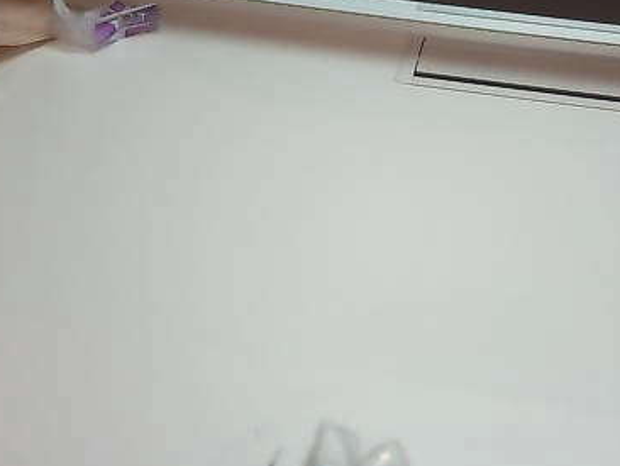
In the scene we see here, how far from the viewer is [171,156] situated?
0.484m

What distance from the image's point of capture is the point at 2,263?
0.388 meters

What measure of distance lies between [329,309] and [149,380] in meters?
0.089

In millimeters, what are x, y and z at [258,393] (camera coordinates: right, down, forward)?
(-21, 66, 319)

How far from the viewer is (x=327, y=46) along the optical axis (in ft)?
2.160

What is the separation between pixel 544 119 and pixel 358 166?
16.4cm

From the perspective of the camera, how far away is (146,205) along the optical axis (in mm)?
436

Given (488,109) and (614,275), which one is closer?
(614,275)

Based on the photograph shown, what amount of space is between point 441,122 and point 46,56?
0.308 metres

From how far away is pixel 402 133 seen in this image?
1.722 feet

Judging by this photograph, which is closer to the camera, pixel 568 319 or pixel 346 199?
pixel 568 319

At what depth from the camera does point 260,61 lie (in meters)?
0.621

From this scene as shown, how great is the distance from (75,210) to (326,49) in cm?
29.9

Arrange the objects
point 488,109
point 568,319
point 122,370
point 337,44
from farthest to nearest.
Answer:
1. point 337,44
2. point 488,109
3. point 568,319
4. point 122,370

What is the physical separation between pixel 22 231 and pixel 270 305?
0.141 metres

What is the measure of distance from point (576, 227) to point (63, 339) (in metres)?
0.278

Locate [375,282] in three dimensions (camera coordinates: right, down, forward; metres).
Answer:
(0.033, 0.025, 0.383)

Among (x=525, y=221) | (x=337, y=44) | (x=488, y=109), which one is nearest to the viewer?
(x=525, y=221)

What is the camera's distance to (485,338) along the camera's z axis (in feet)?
1.151

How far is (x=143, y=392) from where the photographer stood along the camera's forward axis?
319 mm

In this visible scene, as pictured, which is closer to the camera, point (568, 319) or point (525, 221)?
point (568, 319)

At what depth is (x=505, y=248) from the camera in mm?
413

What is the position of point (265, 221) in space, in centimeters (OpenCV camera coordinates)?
(-2.5, -0.7, 42.6)
